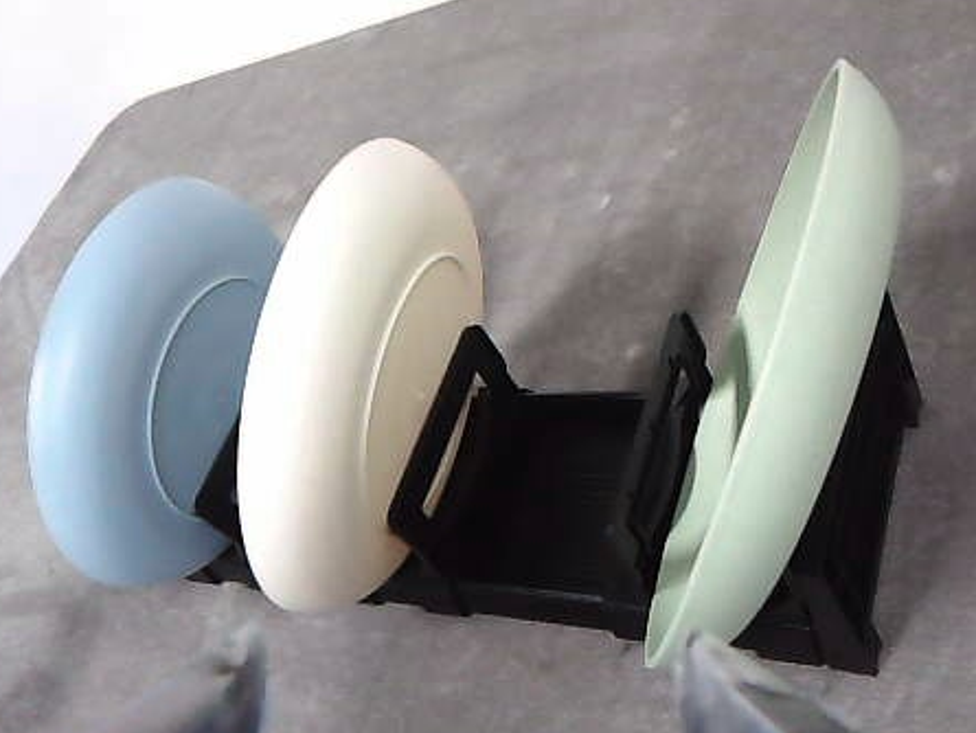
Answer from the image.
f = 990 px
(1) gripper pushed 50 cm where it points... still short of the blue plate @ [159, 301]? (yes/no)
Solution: No.
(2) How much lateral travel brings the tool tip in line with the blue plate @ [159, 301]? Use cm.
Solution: 13.7 cm to the left, approximately.
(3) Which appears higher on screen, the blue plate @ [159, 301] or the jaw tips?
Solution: In the photo, the blue plate @ [159, 301] appears higher than the jaw tips.
